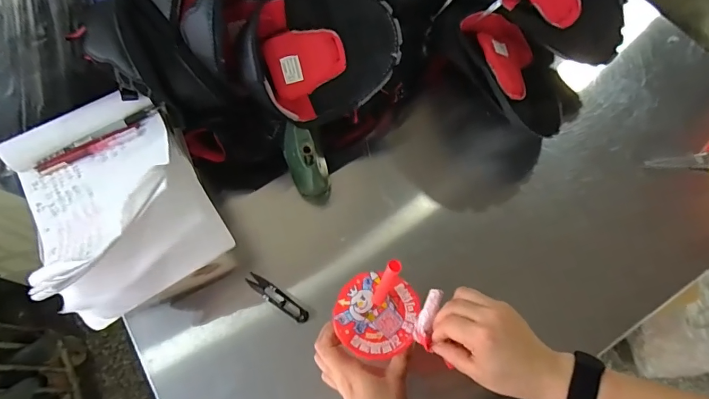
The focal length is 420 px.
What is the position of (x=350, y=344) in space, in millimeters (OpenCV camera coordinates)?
(-3, 147, 419)

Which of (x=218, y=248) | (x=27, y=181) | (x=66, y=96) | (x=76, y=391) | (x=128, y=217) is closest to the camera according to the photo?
(x=128, y=217)

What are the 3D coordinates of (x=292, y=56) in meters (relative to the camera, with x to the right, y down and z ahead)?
(-0.079, -0.186, 0.566)

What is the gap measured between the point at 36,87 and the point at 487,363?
2.076 ft

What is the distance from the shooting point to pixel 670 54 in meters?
0.702

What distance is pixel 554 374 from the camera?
349 millimetres

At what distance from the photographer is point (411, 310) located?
0.430 metres

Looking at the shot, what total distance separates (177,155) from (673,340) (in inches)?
45.62

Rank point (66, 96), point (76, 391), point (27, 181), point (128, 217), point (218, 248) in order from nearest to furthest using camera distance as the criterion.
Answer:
point (128, 217) < point (218, 248) < point (27, 181) < point (66, 96) < point (76, 391)

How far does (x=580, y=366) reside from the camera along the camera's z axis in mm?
345

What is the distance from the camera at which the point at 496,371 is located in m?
0.350

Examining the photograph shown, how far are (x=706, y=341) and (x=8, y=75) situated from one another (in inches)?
53.79

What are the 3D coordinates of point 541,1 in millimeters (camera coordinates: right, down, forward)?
(282, -295, 634)

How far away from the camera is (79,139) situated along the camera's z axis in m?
0.572

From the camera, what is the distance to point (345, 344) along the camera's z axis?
420mm

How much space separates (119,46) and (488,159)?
0.532 meters

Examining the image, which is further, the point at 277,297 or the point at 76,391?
the point at 76,391

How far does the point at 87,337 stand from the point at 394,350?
52.71 inches

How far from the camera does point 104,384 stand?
4.202 feet

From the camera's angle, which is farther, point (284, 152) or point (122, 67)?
point (284, 152)

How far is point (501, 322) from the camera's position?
0.360 metres

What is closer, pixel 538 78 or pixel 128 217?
pixel 128 217

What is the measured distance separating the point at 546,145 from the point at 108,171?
621mm
